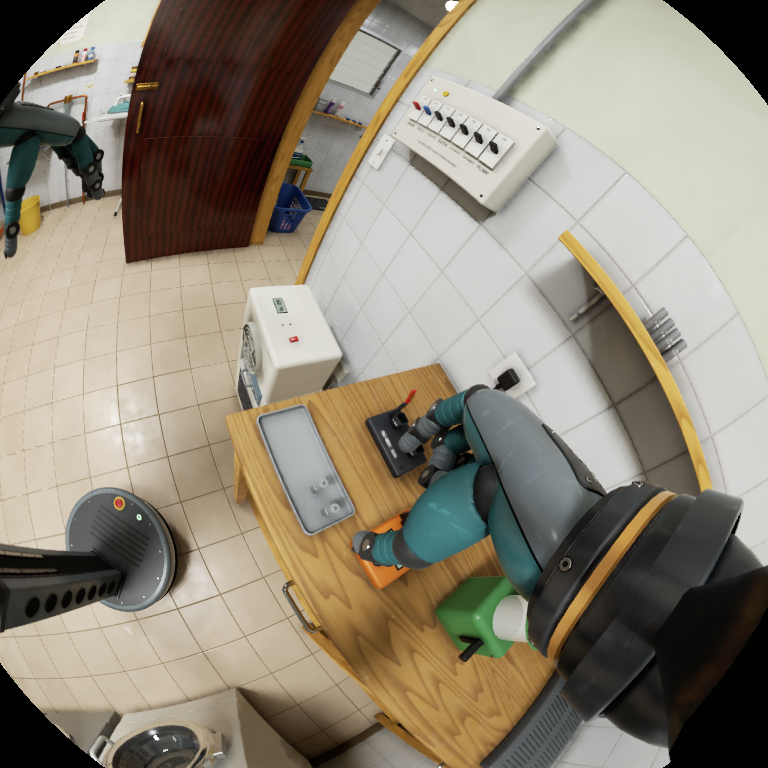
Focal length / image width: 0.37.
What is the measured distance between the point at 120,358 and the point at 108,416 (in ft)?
1.05

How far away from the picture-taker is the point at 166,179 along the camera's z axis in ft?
3.19

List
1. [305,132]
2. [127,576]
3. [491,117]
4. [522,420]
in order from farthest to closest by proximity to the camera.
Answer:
[305,132] → [127,576] → [491,117] → [522,420]

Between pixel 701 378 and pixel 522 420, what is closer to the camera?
pixel 522 420

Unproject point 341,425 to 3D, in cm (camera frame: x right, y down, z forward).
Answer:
(-7.5, 7.3, 49.5)

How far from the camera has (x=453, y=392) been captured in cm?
68.9

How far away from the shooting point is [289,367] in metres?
0.75

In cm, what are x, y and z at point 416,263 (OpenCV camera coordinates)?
(8.6, -31.9, 70.9)

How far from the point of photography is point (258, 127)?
1036 mm

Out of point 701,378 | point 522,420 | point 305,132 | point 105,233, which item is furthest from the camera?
point 305,132

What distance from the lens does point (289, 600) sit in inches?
14.32

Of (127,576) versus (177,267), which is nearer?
(127,576)

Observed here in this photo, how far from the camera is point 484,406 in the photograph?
116 millimetres

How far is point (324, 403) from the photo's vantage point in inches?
19.72

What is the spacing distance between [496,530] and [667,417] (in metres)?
0.53

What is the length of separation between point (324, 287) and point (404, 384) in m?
0.66

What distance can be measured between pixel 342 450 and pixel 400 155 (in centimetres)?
80.4

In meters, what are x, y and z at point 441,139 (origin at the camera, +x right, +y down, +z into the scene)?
(0.130, -0.551, 0.470)

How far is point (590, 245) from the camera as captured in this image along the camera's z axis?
38.2cm

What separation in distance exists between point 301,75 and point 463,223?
4.786 ft

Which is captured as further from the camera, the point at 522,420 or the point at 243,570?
the point at 243,570

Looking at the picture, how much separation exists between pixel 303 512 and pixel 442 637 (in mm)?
338

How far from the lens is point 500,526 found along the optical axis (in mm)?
73
